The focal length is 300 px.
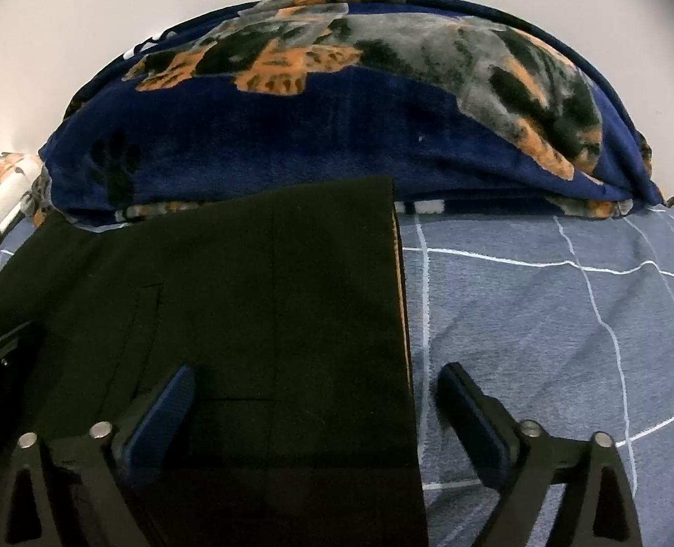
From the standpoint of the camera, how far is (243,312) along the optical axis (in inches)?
4.42

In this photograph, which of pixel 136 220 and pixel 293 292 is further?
pixel 136 220

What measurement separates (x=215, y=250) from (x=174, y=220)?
41 millimetres

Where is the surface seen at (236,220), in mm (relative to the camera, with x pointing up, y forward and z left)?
(23, 127, 44)

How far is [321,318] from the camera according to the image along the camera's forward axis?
0.338 ft

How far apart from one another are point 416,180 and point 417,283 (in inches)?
2.50

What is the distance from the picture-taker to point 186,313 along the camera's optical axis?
120mm

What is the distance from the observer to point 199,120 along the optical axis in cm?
16.3

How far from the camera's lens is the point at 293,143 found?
164 millimetres

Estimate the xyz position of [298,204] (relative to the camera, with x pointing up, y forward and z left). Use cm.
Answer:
(2.8, 11.9, 1.5)

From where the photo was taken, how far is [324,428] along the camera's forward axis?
0.087 m

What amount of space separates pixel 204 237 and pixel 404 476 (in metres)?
0.127

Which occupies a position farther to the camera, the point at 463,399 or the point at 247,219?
the point at 247,219

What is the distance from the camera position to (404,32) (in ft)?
0.492

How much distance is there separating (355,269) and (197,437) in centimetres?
8.4

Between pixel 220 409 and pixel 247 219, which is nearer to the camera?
pixel 220 409

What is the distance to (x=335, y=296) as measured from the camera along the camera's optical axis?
4.09 inches

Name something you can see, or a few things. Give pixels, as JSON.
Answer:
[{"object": "plain white wall", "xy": [72, 43]}]
